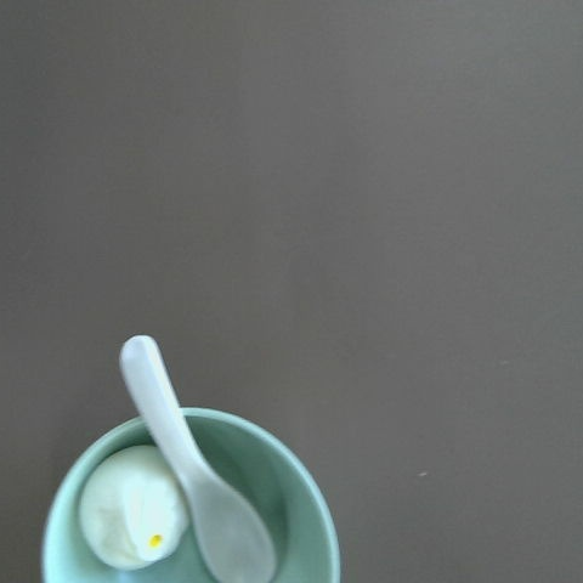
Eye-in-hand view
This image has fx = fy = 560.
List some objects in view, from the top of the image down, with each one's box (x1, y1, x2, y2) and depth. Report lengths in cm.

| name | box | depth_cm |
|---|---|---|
| white spoon | [120, 335, 277, 583] | 28.2 |
| light green bowl | [43, 408, 340, 583] | 26.6 |
| white egg | [79, 446, 188, 570] | 25.7 |

